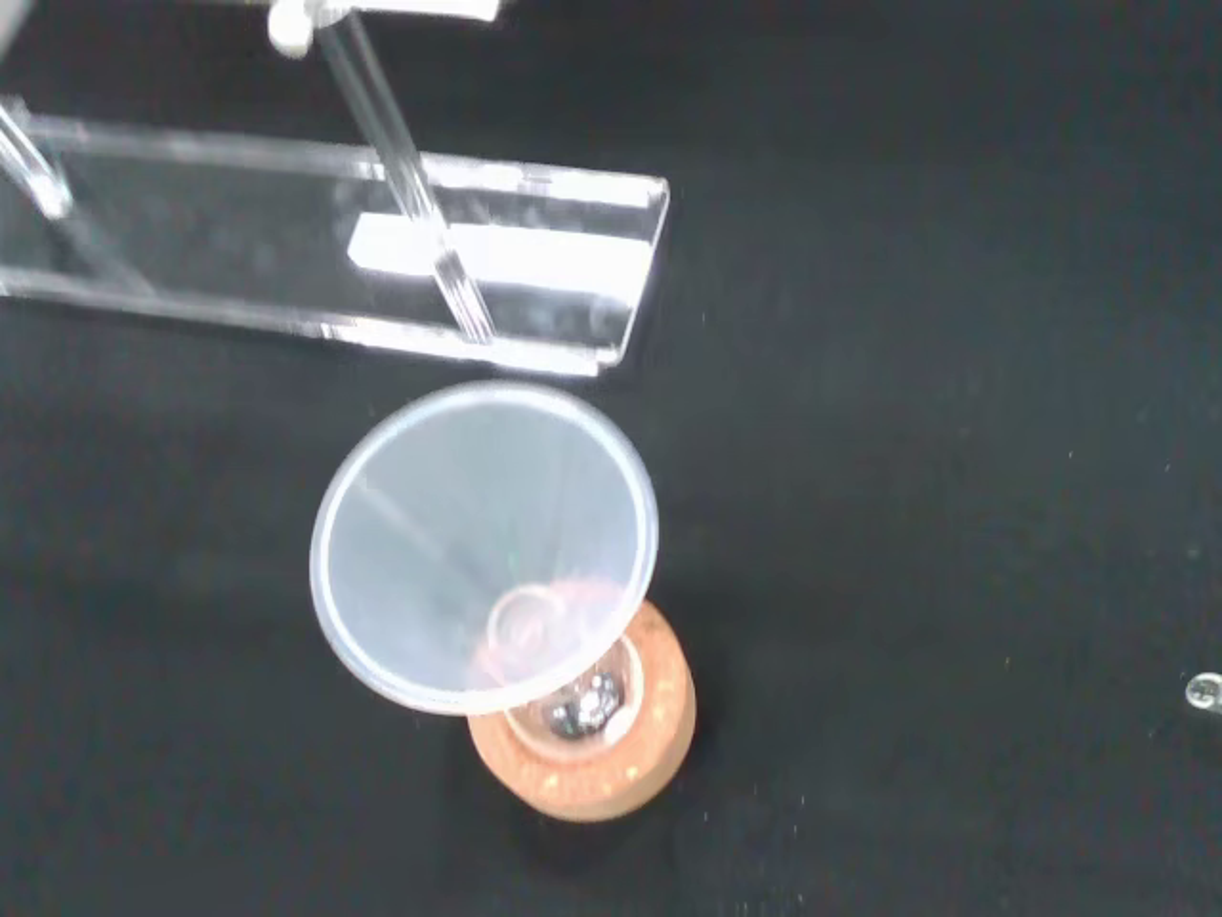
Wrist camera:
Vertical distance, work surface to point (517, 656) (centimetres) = 8
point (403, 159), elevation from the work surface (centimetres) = 9
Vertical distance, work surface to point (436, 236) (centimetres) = 4
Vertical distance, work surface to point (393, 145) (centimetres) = 10
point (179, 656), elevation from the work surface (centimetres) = 0
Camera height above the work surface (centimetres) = 42
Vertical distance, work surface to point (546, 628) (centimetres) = 8
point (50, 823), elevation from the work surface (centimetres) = 0
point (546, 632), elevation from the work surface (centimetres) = 8
